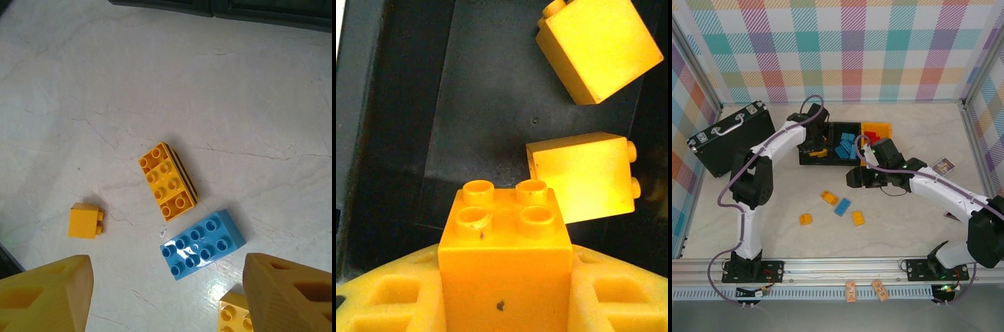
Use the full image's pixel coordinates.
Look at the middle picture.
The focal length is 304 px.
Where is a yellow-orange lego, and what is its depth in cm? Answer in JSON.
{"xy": [504, 259], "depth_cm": 6.9}
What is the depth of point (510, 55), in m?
0.147
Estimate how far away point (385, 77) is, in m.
0.081
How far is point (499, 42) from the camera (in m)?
0.146
